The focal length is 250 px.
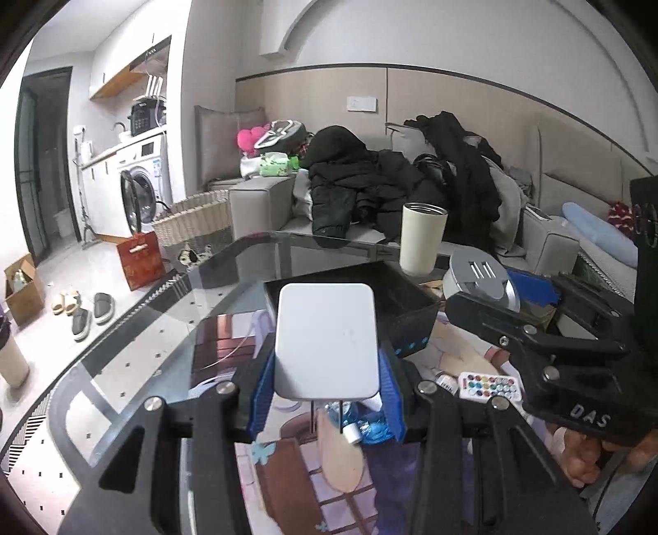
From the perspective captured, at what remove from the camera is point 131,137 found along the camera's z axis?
1.220 meters

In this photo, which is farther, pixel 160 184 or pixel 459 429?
pixel 160 184

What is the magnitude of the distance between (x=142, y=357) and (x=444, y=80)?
1.748 meters

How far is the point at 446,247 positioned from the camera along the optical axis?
0.834 meters

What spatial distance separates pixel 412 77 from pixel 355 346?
1618 millimetres

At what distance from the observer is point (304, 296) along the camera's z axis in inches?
4.68

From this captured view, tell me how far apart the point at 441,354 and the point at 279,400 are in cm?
20.8

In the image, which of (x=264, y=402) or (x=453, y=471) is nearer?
(x=453, y=471)

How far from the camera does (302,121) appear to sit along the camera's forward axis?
4.577ft

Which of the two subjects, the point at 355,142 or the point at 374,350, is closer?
the point at 374,350

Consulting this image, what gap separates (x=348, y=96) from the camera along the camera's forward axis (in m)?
1.254

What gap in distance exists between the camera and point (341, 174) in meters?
1.046

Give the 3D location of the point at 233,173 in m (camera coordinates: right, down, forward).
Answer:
(-0.569, -0.614, 1.377)

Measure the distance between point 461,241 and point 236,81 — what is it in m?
1.788

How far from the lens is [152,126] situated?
47.43 inches

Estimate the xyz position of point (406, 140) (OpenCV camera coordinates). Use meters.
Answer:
(0.374, -0.624, 1.026)

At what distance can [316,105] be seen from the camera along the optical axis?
52.21 inches
